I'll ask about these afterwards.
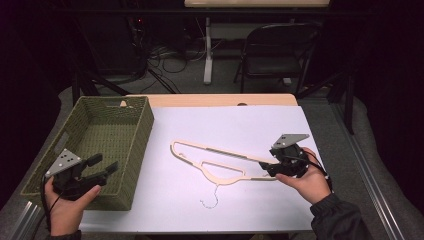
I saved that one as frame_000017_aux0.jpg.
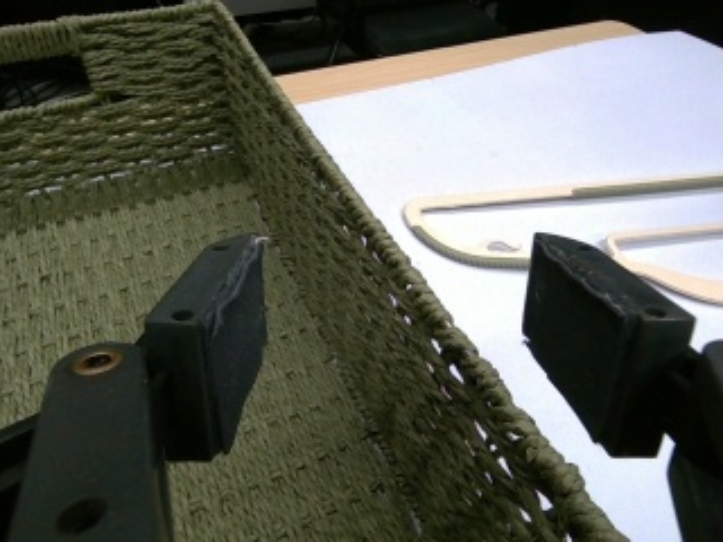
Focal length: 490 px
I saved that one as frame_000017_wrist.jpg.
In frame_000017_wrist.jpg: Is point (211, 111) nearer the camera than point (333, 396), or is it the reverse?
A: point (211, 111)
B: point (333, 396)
B

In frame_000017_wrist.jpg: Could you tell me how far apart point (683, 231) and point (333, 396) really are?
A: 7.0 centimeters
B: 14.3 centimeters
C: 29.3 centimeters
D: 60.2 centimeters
C

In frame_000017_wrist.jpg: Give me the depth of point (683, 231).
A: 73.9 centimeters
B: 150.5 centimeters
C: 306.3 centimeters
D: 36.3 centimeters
D

